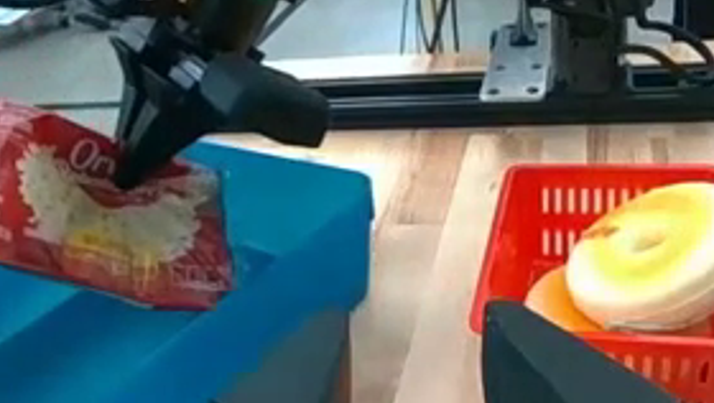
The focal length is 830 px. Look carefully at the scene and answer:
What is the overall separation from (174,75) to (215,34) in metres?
0.03

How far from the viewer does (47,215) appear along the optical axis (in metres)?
0.38

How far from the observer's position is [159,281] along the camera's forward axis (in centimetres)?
42.0

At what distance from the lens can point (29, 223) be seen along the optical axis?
1.239 ft

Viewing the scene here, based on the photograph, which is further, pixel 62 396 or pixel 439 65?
pixel 439 65

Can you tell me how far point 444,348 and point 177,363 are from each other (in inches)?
5.61

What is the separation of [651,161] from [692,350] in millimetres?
275

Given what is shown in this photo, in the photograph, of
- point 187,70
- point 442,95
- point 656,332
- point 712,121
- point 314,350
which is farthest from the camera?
point 442,95

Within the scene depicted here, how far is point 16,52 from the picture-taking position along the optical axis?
4164mm

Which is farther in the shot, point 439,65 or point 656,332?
point 439,65

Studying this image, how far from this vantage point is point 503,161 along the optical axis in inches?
23.63

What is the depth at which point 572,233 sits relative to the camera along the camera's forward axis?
0.46 m

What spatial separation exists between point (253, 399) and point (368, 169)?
54.4 cm

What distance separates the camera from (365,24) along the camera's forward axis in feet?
11.84

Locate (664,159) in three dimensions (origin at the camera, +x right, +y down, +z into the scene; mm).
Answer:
(212, -29, 572)

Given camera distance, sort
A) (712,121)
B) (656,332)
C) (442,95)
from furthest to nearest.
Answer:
(442,95)
(712,121)
(656,332)

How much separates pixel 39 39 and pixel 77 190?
168.06 inches

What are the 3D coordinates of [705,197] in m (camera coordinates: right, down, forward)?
(0.150, -0.002, 0.358)

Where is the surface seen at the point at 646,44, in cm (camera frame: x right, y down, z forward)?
(22.8, -12.4, 65.0)

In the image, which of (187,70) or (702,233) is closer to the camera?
(702,233)

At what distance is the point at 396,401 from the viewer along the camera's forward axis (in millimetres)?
397

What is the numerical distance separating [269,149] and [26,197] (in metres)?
0.31

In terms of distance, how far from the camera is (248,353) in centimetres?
39.7
